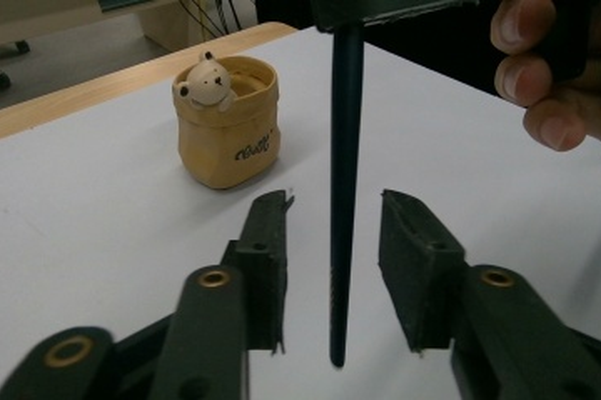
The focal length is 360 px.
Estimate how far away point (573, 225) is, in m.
0.27
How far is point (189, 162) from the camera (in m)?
0.28
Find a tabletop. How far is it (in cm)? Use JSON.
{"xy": [69, 217], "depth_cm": 26.8}
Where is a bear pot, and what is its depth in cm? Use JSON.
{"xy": [226, 120], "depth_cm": 24.8}
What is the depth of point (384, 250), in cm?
9.9
